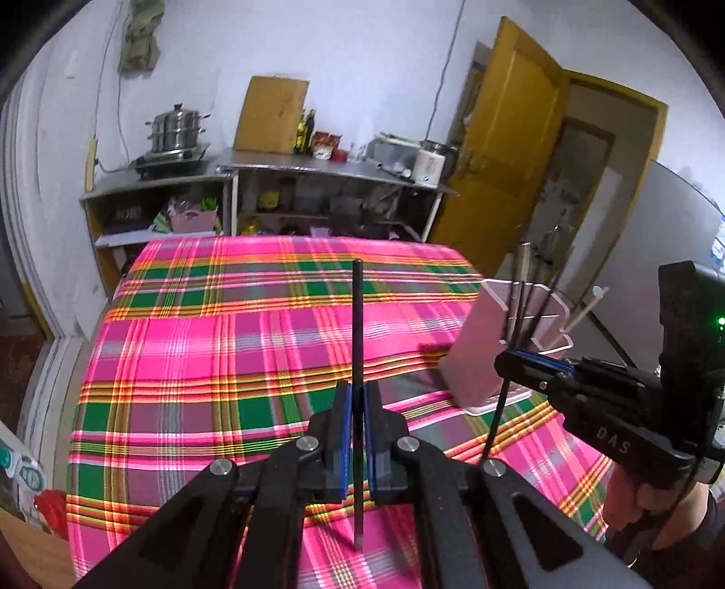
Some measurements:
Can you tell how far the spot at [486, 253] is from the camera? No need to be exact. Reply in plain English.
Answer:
The spot at [486, 253] sits 1.88 m from the camera.
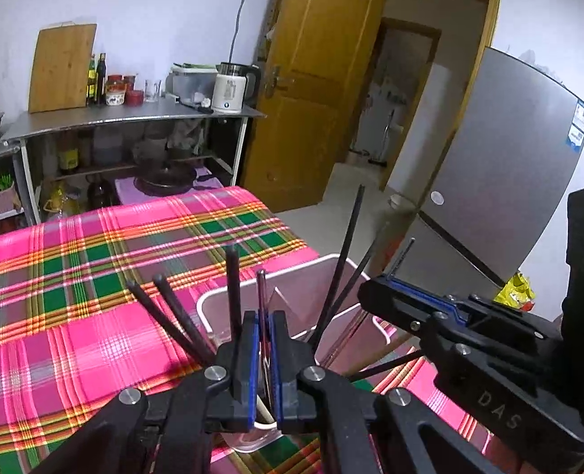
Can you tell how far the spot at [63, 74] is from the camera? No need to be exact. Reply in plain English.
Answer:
The spot at [63, 74] sits 0.77 m from the camera.
